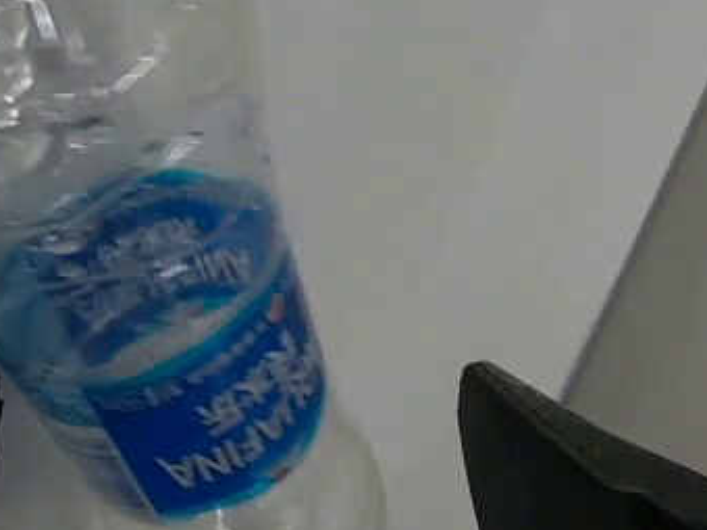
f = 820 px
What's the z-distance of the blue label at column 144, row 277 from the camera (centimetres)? 12.8 cm
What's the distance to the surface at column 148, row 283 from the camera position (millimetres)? 128 mm
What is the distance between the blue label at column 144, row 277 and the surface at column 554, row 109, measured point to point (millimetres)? 215 mm
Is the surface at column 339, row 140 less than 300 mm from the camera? yes
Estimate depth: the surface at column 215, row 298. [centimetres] 13.2 cm
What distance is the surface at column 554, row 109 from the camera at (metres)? 0.306 m
